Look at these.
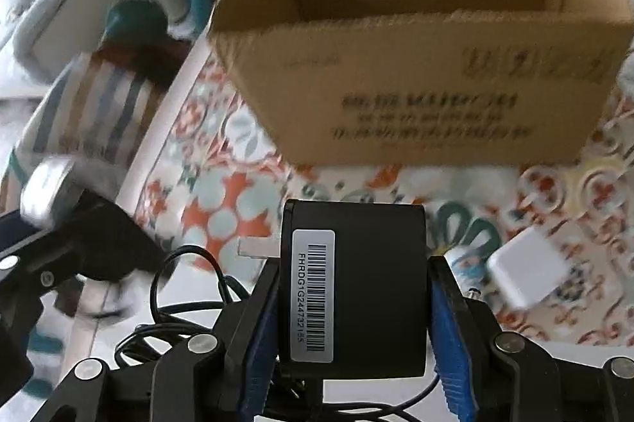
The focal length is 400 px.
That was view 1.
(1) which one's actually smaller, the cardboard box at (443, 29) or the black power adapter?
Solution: black power adapter
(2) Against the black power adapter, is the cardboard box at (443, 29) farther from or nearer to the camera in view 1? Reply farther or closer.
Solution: farther
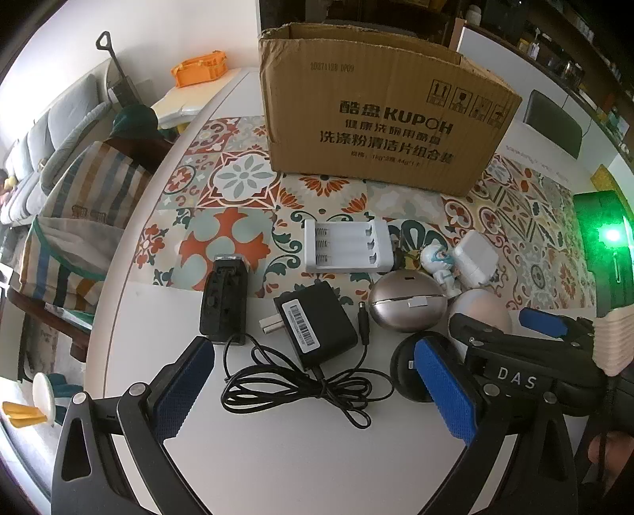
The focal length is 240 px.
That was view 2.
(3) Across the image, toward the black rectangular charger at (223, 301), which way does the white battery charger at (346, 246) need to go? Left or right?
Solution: left
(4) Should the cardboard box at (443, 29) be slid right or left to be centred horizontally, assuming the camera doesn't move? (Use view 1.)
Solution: left
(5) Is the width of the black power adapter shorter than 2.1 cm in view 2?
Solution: no
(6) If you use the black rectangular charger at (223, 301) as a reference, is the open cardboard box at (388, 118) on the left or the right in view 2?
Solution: right
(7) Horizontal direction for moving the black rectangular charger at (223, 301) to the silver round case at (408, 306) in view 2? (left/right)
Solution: right
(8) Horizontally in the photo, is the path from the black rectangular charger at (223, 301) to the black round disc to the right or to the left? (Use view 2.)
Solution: right
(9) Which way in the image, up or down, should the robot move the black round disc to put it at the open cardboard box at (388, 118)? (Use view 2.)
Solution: up
